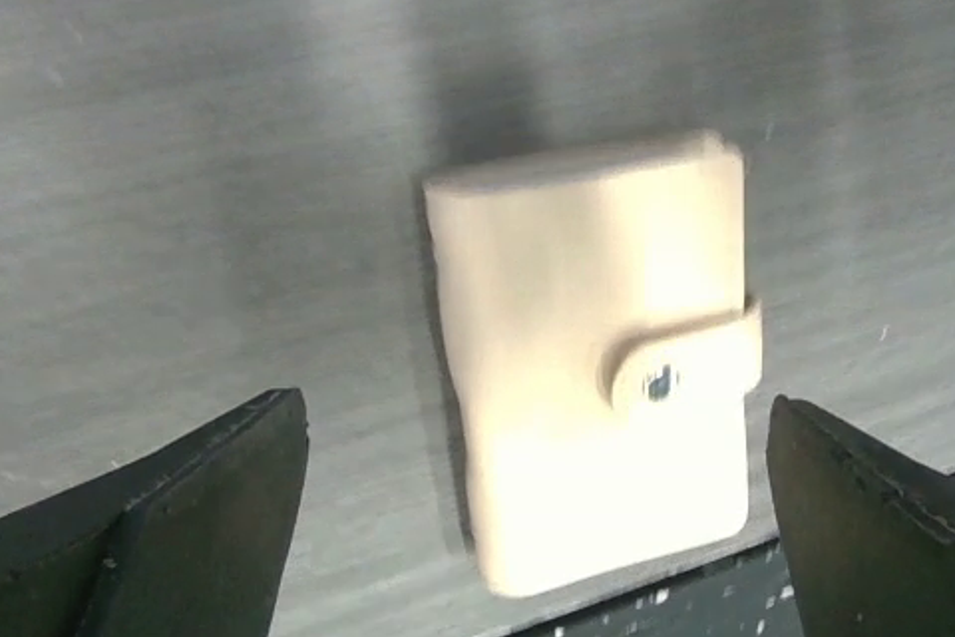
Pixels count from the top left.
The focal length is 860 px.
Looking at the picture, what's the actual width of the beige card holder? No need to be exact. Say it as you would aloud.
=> Eight centimetres.
